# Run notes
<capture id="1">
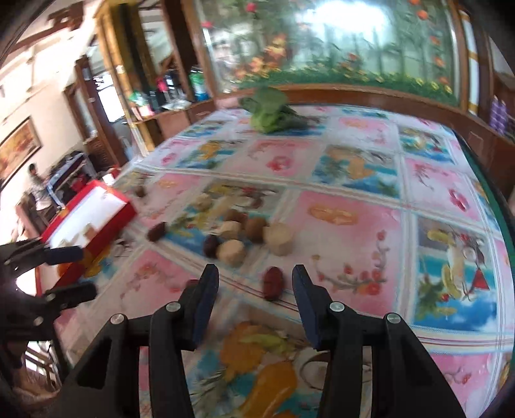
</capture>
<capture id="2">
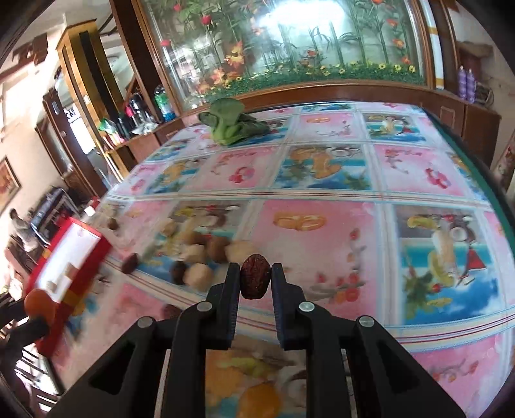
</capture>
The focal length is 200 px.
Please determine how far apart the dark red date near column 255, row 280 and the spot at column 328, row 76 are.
about 125.5 cm
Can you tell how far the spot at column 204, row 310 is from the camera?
about 7.4 cm
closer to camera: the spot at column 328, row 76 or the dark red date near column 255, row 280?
the dark red date near column 255, row 280
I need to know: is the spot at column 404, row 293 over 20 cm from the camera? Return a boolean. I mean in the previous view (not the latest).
false
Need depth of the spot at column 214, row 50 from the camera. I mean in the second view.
about 94.6 cm
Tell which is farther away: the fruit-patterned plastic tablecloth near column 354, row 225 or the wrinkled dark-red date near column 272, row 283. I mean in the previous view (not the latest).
the fruit-patterned plastic tablecloth
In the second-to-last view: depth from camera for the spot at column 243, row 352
about 12.3 cm
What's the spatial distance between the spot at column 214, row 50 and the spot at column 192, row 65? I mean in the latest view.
about 21.2 cm
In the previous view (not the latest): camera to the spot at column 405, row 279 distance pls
about 12.9 cm
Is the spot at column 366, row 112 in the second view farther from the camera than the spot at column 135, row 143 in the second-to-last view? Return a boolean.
false
